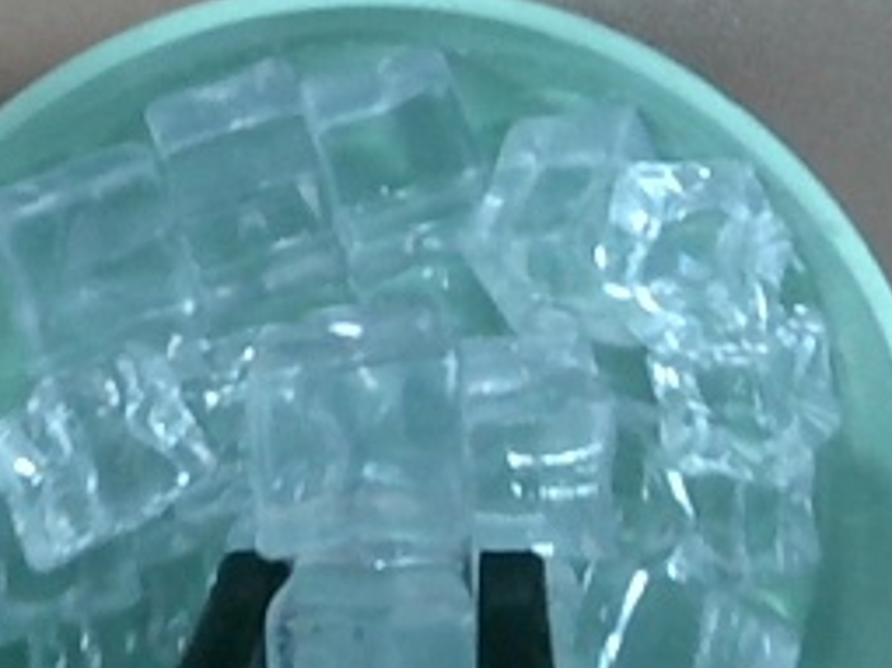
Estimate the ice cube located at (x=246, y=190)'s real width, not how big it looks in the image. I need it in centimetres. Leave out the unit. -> 1.9
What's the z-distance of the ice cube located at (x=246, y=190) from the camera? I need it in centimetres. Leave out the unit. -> 16.8
